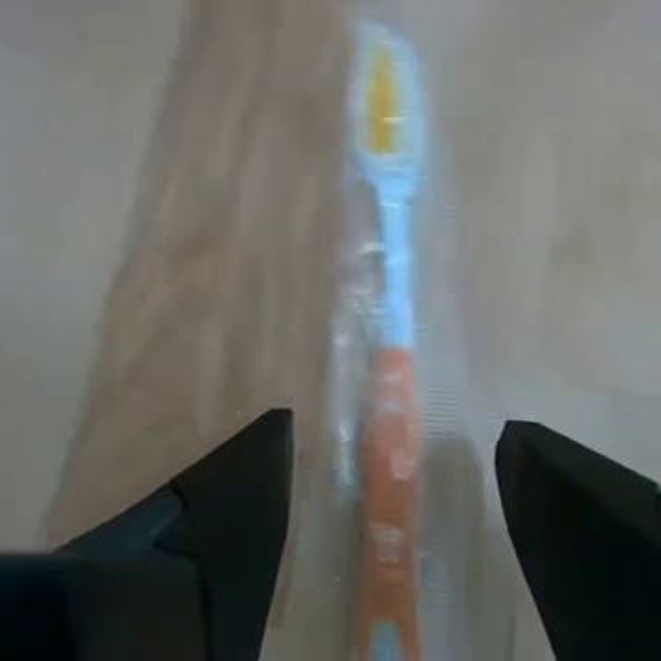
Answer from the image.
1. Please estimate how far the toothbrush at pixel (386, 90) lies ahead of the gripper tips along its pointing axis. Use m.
0.051 meters
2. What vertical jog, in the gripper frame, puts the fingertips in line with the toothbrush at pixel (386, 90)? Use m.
0.060 meters up
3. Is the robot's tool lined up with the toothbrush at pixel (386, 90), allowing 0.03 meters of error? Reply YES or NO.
NO
